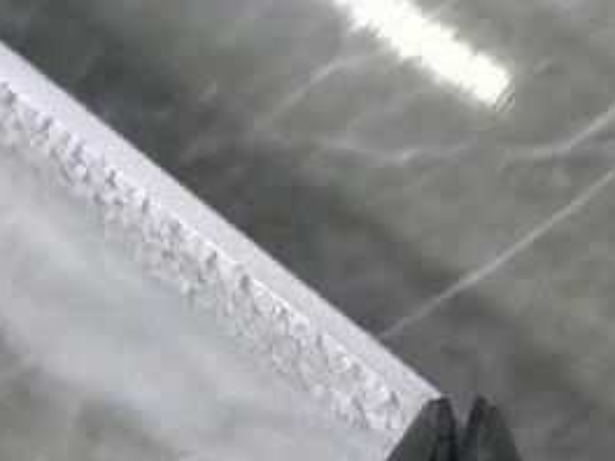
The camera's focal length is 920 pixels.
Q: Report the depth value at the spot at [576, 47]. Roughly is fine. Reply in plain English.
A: The photo places the spot at [576, 47] at a depth of 37 cm.
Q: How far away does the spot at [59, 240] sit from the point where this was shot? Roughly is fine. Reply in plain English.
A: The camera is separated from the spot at [59, 240] by 41 cm.
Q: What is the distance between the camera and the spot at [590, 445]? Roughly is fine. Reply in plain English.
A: The estimated depth of the spot at [590, 445] from the camera is 36 cm.
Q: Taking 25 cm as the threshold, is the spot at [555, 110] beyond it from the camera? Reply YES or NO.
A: YES
